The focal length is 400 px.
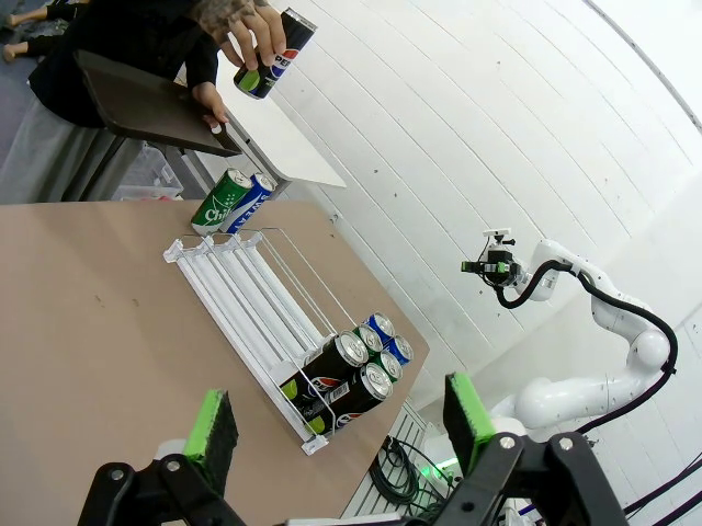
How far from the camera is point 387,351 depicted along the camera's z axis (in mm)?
614

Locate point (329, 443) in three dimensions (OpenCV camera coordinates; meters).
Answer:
(-0.029, 0.279, 0.587)

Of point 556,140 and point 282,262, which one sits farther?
point 556,140

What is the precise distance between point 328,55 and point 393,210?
42.72 inches

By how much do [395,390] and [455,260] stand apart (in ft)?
4.42

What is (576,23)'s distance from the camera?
1691mm

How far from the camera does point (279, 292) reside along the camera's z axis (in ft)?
2.47

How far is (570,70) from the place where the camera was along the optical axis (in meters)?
1.75

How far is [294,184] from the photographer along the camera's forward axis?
2394 mm

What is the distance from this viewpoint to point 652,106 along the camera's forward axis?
1.59m

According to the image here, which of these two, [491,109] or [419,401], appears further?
[419,401]

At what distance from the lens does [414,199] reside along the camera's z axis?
213.3cm

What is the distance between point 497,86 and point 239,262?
1.85 m

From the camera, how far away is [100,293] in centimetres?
44.1

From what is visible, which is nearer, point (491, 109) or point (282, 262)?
point (282, 262)

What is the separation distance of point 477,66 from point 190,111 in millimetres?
1725

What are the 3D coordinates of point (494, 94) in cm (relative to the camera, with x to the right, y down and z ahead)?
(79.6, -94.0, 192.4)
